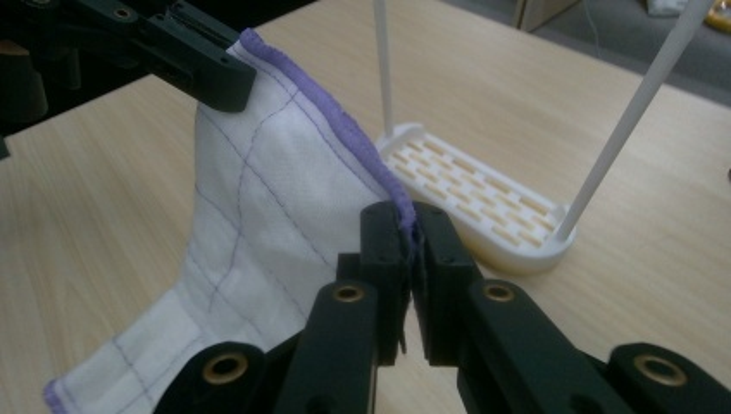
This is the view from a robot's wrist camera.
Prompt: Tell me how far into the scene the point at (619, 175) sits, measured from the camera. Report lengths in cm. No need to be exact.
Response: 31 cm

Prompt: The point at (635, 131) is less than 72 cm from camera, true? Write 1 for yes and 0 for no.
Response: 1

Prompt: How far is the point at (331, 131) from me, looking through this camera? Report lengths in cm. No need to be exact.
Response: 12 cm

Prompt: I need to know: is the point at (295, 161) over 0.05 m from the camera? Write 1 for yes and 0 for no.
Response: 1

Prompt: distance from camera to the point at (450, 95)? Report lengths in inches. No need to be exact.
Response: 15 in

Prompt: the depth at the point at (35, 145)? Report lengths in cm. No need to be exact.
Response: 39 cm

